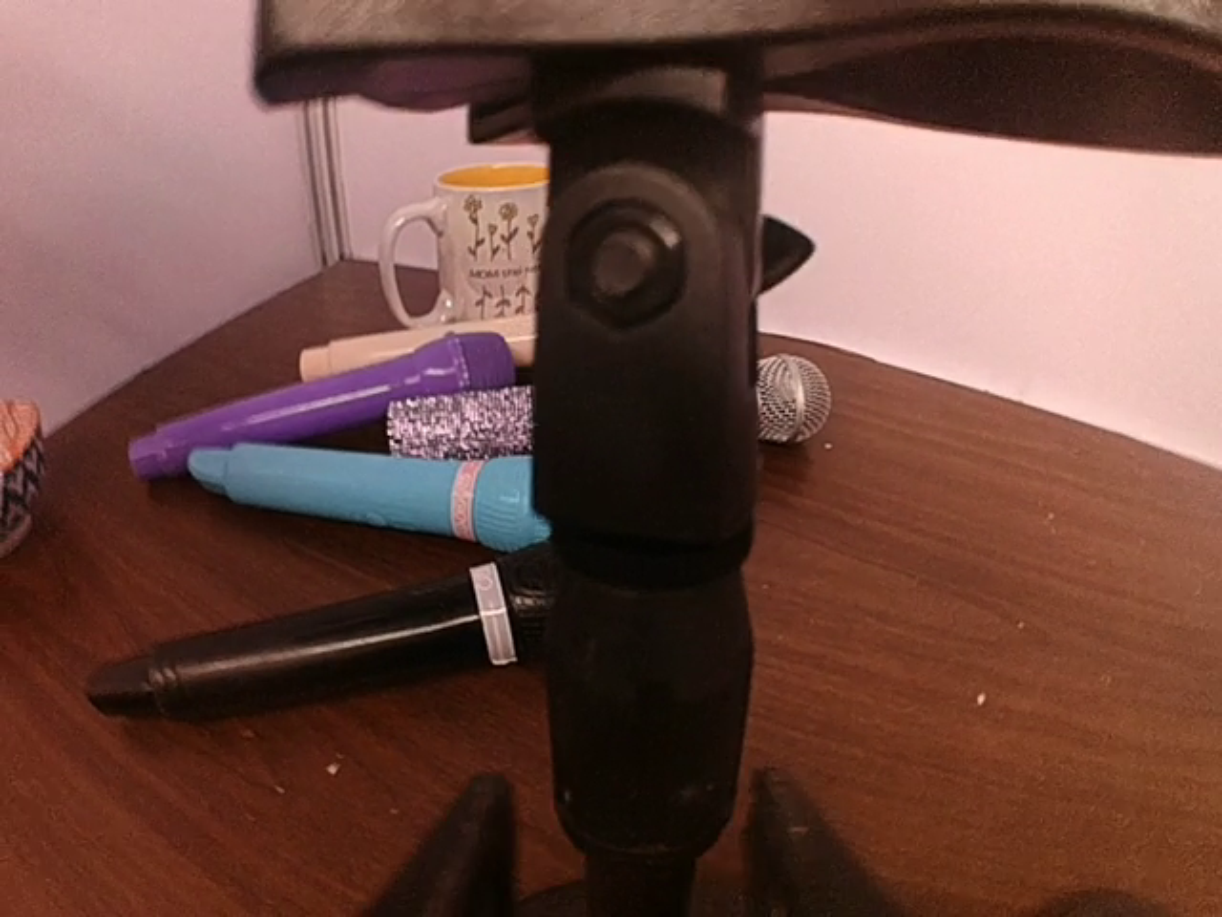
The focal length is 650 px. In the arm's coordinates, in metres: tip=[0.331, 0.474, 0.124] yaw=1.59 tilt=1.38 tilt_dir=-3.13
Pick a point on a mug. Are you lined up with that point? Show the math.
Mug: pixel (485, 211)
Going straight down, the gripper lands at: (631, 801)
Gap right in the picture ~ -0.084 m
Gap up in the picture ~ 0.347 m
Picture right, in the arm's axes = (cos(yaw), sin(yaw)) = (cos(1.59), sin(1.59)) = (-0.019, 1.000)
Picture up, in the arm's axes = (-sin(yaw), cos(yaw)) = (-1.000, -0.019)
Move = gap right * picture right + gap up * picture up = -0.084 * (-0.019, 1.000) + 0.347 * (-1.000, -0.019) = (-0.345, -0.091) m
Target = tip + move = (0.331, 0.474) + (-0.345, -0.091) = (-0.014, 0.383) m
Length of the move = sqrt((-0.345)**2 + (-0.091)**2) = 0.357 m
Lined up (within 0.02 m)? 0.357 >= 0.02, so no
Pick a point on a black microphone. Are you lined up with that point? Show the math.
Black microphone: pixel (472, 619)
Going straight down, the gripper lands at: (631, 801)
Gap right in the picture ~ -0.052 m
Gap up in the picture ~ 0.100 m
Picture right, in the arm's axes = (cos(yaw), sin(yaw)) = (cos(1.59), sin(1.59)) = (-0.019, 1.000)
Picture up, in the arm's axes = (-sin(yaw), cos(yaw)) = (-1.000, -0.019)
Move = gap right * picture right + gap up * picture up = -0.052 * (-0.019, 1.000) + 0.100 * (-1.000, -0.019) = (-0.099, -0.054) m
Target = tip + move = (0.331, 0.474) + (-0.099, -0.054) = (0.232, 0.420) m
Length of the move = sqrt((-0.099)**2 + (-0.054)**2) = 0.113 m
Lined up (within 0.02 m)? 0.113 >= 0.02, so no
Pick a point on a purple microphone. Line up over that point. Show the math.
Purple microphone: pixel (451, 363)
Going straight down, the gripper lands at: (631, 801)
Gap right in the picture ~ -0.094 m
Gap up in the picture ~ 0.268 m
Picture right, in the arm's axes = (cos(yaw), sin(yaw)) = (cos(1.59), sin(1.59)) = (-0.019, 1.000)
Picture up, in the arm's axes = (-sin(yaw), cos(yaw)) = (-1.000, -0.019)
Move = gap right * picture right + gap up * picture up = -0.094 * (-0.019, 1.000) + 0.268 * (-1.000, -0.019) = (-0.266, -0.099) m
Target = tip + move = (0.331, 0.474) + (-0.266, -0.099) = (0.065, 0.375) m
Length of the move = sqrt((-0.266)**2 + (-0.099)**2) = 0.284 m
Lined up to begin with (within 0.02 m)? 0.284 >= 0.02, so no
